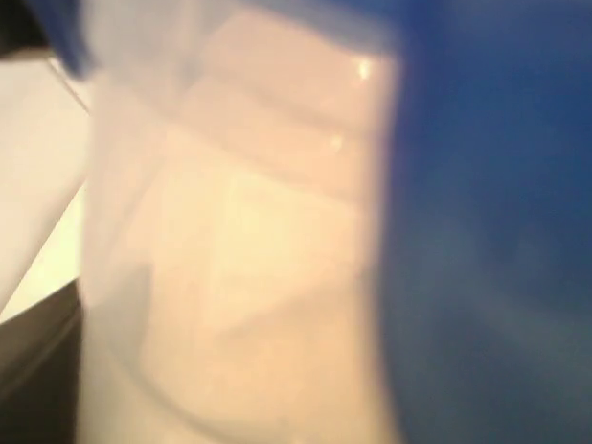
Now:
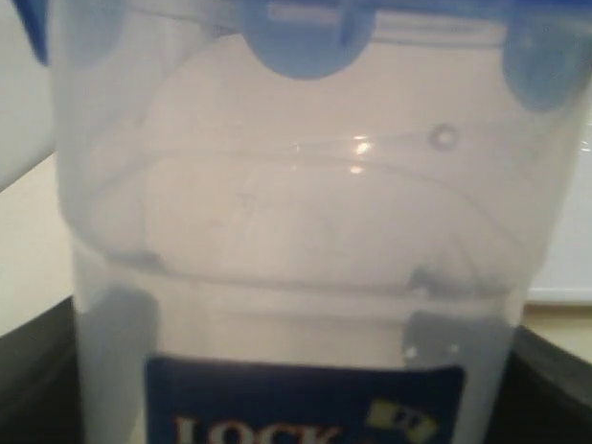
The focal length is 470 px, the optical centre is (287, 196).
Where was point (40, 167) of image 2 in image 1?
[29, 275]
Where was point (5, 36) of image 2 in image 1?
out of view
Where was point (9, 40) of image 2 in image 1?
out of view
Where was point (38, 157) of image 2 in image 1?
[27, 266]
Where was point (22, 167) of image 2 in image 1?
[14, 282]
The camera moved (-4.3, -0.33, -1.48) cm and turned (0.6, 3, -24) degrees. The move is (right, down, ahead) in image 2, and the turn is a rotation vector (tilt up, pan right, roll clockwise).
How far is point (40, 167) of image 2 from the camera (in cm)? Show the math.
In image 1: (29, 275)
Lens distortion: small
Without the rotation = (29, 275) rotated by (-0.6, -3, 24) degrees = (-15, 162)
Disparity in x = -15 - 40 = -55 px
Pixels from centre = -15 - 287 = -302 px
Depth = (focal length · move right - pixels from centre · move ahead) / disparity = (470 · (-4.3) - (-302) · (-1.48)) / (-55) = (-2021 - 446.96) / (-55) = -2467.96 / (-55) = 44.9 cm
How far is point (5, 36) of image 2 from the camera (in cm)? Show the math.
In image 1: out of view, so can't triangulate
Estimated depth ≈ 44.9 cm
